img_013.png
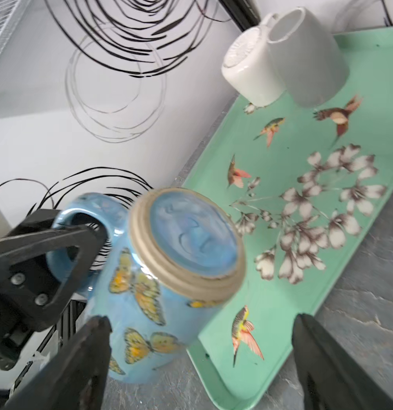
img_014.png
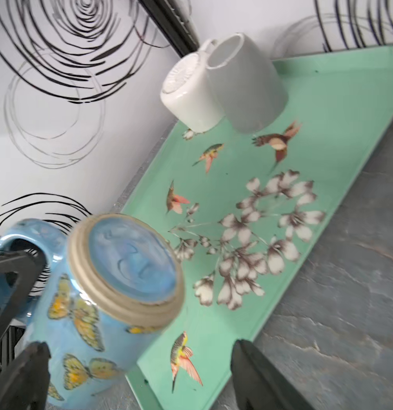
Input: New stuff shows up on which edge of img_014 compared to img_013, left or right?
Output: right
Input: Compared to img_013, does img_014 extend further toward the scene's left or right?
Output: right
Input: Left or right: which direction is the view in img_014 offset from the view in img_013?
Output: right
